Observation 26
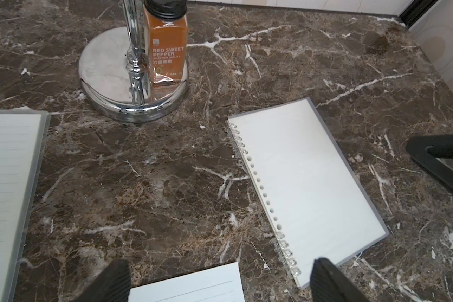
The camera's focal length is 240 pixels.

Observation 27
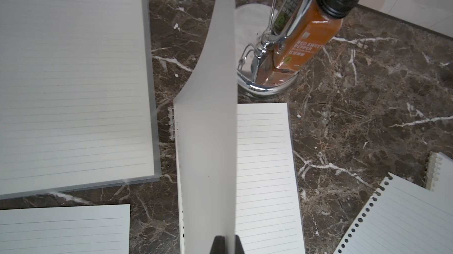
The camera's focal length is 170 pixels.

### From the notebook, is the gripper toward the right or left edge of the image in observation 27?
right

